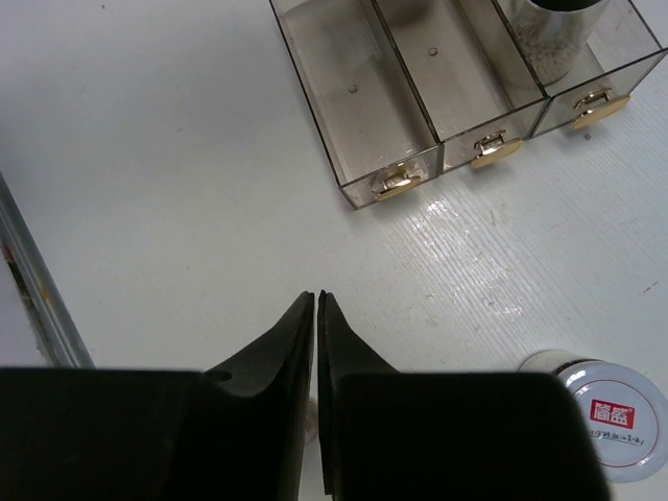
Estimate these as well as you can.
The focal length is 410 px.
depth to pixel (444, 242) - 343 mm
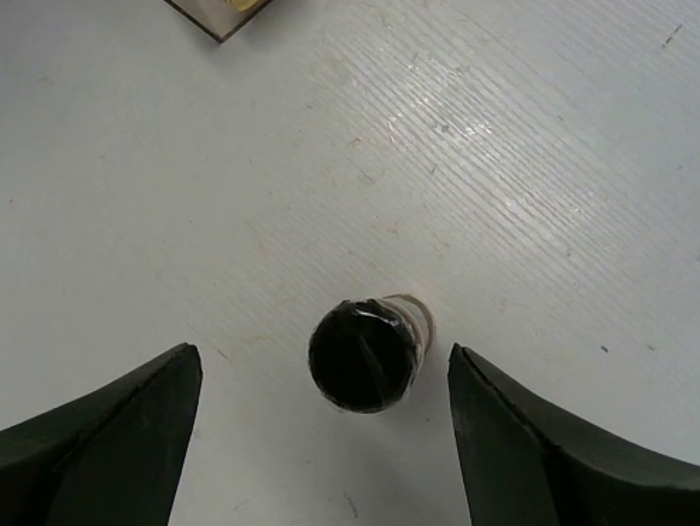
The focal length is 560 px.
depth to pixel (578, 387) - 284 mm
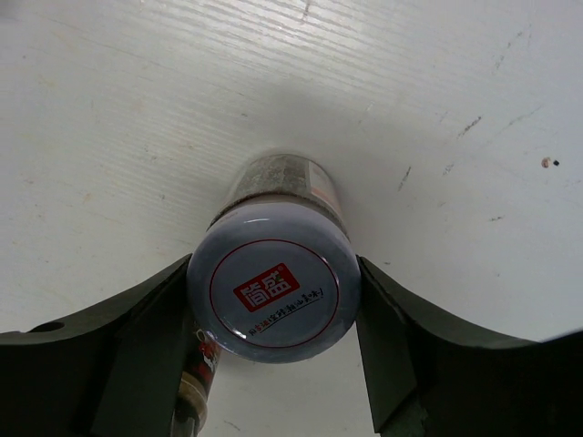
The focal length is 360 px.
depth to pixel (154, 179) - 205 mm
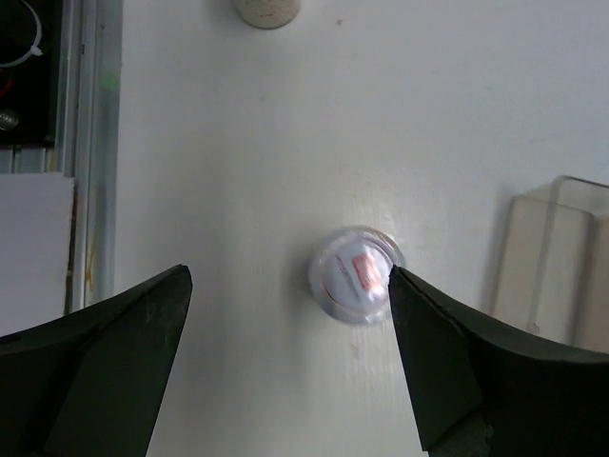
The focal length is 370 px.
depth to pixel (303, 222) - 328 mm
